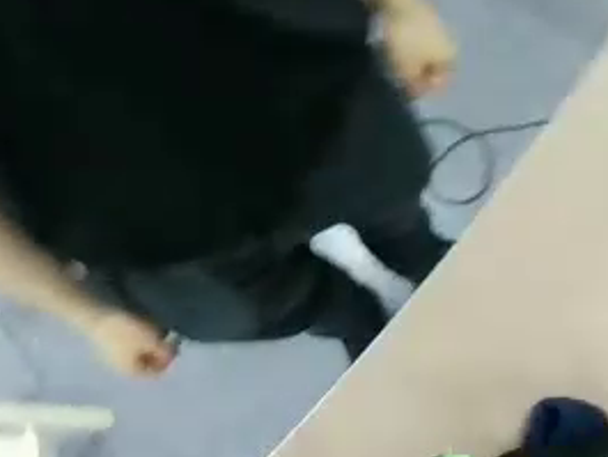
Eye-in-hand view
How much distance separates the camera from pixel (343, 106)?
I'd say 25.5 inches.

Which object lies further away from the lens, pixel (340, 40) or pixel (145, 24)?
That would be pixel (340, 40).

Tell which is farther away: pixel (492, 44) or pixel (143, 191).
Farther: pixel (492, 44)

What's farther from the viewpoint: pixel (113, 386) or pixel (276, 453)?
Pixel (113, 386) is the farther one.

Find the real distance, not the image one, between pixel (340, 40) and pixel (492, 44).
About 41.2 inches apart.

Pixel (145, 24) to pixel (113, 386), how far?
Roughly 50.5 inches.

